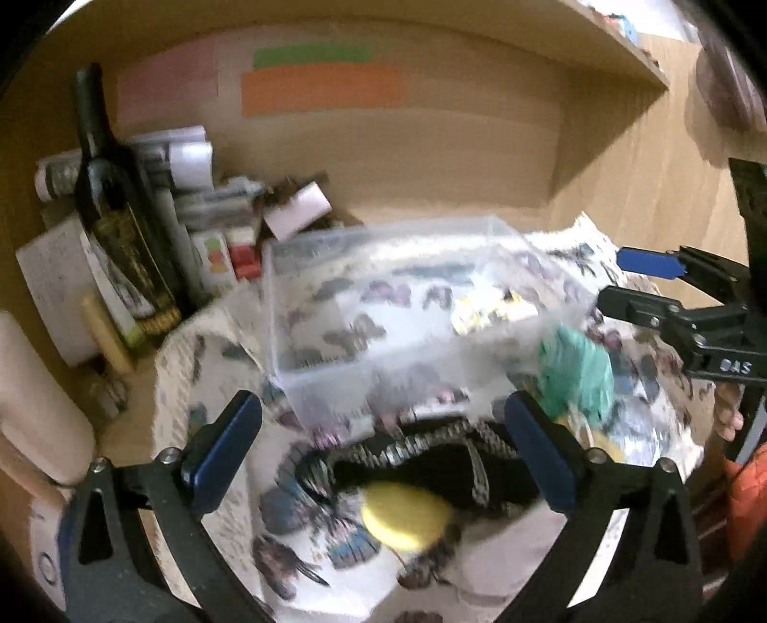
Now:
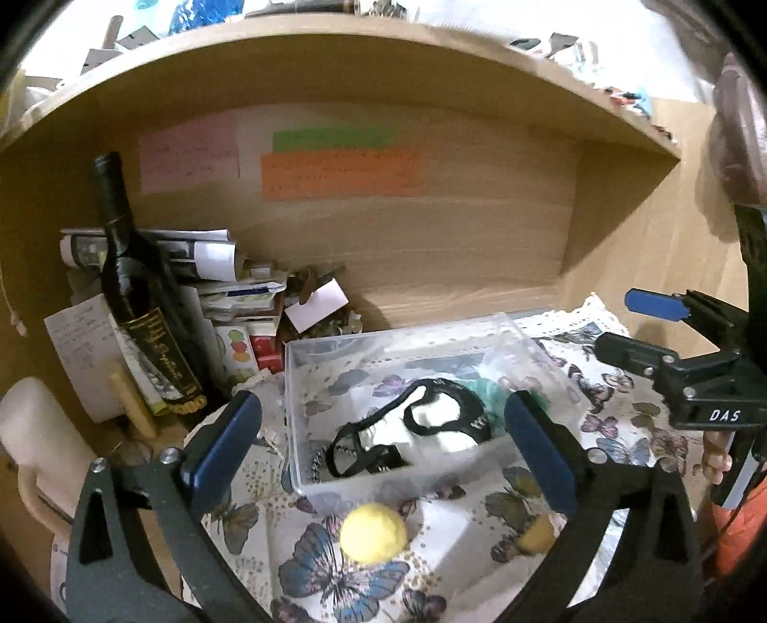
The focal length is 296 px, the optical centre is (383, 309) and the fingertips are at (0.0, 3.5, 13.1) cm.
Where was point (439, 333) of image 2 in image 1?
[427, 242]
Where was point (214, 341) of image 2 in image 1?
[189, 252]
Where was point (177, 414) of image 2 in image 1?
[151, 336]
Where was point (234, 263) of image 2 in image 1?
[211, 170]
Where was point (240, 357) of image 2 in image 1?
[218, 268]
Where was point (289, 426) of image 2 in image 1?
[269, 334]
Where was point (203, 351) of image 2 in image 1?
[180, 270]
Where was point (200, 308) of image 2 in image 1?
[175, 214]
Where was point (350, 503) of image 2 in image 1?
[340, 416]
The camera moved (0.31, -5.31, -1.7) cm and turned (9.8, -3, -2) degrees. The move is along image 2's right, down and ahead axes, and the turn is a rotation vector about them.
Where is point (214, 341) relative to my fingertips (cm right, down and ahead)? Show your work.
Match in image 1: (189, 252)
Lens distortion: too large to triangulate
Depth ≈ 26.9 cm
Right of the camera ≈ -17.6 cm
Down from the camera ≈ 3.4 cm
From the fingertips = (right, down, depth) - fingertips = (-17.6, 3.4, 26.9) - (0.0, 3.5, 13.1) = (-17.6, -0.1, 13.8) cm
Would the fingertips close on that exact spot? no
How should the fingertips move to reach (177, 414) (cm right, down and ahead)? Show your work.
Match in image 1: (151, 336)
Lens distortion: too large to triangulate
Depth ≈ 23.0 cm
Right of the camera ≈ -20.7 cm
Down from the camera ≈ 10.6 cm
From the fingertips = (right, down, depth) - fingertips = (-20.7, 10.6, 23.0) - (0.0, 3.5, 13.1) = (-20.7, 7.1, 9.9) cm
Would the fingertips close on that exact spot? no
